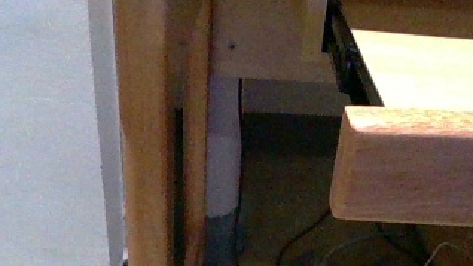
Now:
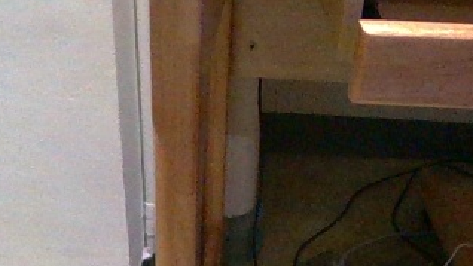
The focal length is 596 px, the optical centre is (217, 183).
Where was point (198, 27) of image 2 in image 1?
[164, 27]
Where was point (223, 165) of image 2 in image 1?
[204, 165]
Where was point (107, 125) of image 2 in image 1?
[85, 125]
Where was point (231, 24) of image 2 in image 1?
[210, 24]
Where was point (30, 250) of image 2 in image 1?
[9, 251]
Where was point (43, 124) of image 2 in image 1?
[21, 124]
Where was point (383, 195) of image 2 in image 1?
hidden
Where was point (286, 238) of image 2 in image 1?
[269, 238]
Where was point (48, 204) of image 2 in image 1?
[27, 204]
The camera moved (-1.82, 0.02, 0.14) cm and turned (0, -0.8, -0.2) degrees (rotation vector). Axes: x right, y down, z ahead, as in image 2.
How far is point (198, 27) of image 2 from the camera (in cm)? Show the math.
In image 1: (164, 27)
Lens distortion: small
Corrected for the turn = (164, 27) rotated by (0, 0.8, 0.2) degrees = (173, 27)
Shift in x = 173 - 198 = -25 px
Pixels from centre = 173 - 217 = -44 px
Depth = (focal length × move right - pixels from centre × move ahead) / shift = (596 × (-1.82) - (-44) × 0.14) / (-25) = (-1084.72 - (-6.16)) / (-25) = -1078.56 / (-25) = 43.1 cm
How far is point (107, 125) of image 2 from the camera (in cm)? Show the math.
In image 1: (85, 125)
Lens distortion: small
Corrected for the turn = (85, 125) rotated by (0, 0.8, 0.2) degrees = (94, 125)
Shift in x = 94 - 107 = -13 px
Pixels from centre = 94 - 217 = -123 px
Depth = (focal length × move right - pixels from centre × move ahead) / shift = (596 × (-1.82) - (-123) × 0.14) / (-13) = (-1084.72 - (-17.22)) / (-13) = -1067.5 / (-13) = 82.1 cm
